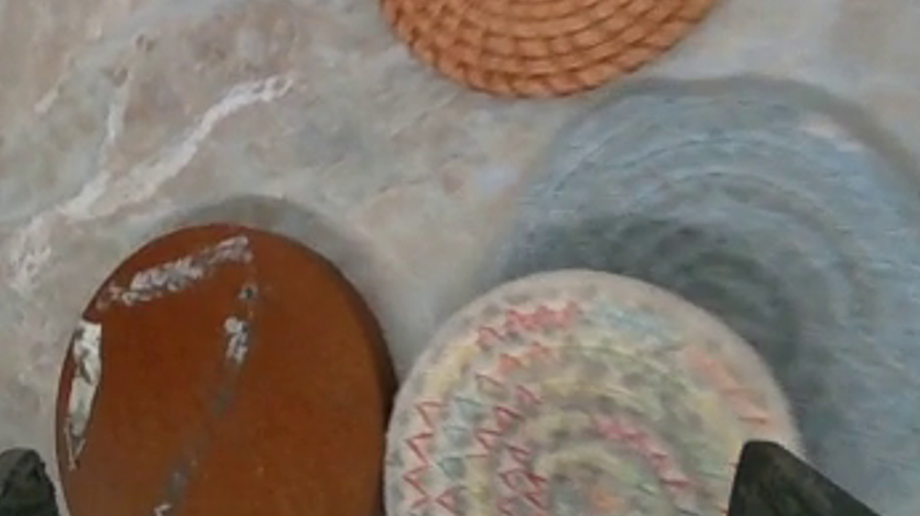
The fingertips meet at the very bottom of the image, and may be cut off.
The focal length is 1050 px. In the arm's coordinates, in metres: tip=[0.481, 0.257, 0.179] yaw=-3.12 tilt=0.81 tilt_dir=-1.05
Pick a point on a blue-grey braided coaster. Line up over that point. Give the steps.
Blue-grey braided coaster: at (735, 198)
Where the gripper would land: (695, 426)
Error right in the image ≈ 0.010 m
Error up in the image ≈ 0.050 m
Image right, in the arm's axes = (cos(yaw), sin(yaw)) = (cos(-3.12), sin(-3.12)) = (-1.000, -0.022)
Image up, in the arm's axes = (-sin(yaw), cos(yaw)) = (0.022, -1.000)
Move = error right × image right + error up × image up = 0.010 × (-1.000, -0.022) + 0.050 × (0.022, -1.000) = (-0.009, -0.050) m
Goal = tip + move = (0.481, 0.257) + (-0.009, -0.050) = (0.472, 0.207) m
Distance to move = √((-0.009)² + (-0.050)²) = 0.051 m
Lined up already (within 0.02 m)? 0.051 ≥ 0.02, so no
